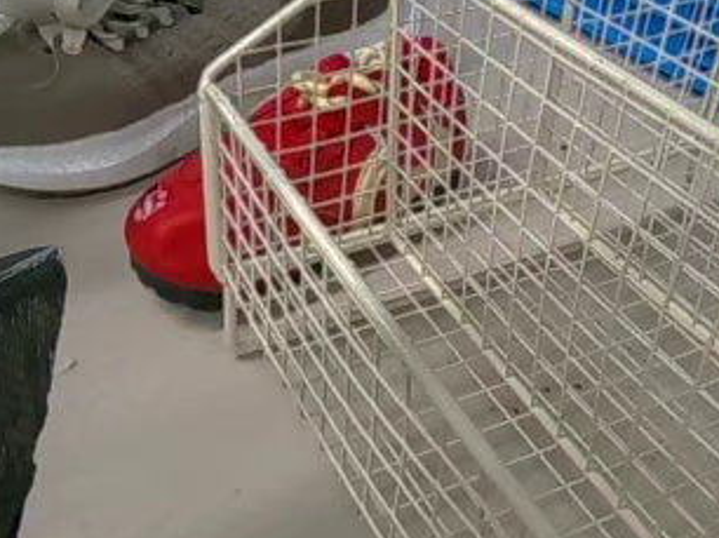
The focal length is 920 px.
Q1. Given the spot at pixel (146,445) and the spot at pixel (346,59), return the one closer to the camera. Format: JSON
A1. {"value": "spot at pixel (146,445)"}

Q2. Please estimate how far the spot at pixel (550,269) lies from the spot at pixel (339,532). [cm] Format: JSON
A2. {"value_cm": 14}

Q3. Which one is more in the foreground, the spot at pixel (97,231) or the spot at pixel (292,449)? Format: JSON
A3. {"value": "spot at pixel (292,449)"}

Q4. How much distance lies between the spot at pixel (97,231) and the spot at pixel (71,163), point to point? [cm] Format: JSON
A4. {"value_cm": 3}

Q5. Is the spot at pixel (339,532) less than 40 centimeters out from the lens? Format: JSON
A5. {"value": true}

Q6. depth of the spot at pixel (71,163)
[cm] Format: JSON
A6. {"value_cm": 38}

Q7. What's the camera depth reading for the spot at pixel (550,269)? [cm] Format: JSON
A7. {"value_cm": 36}

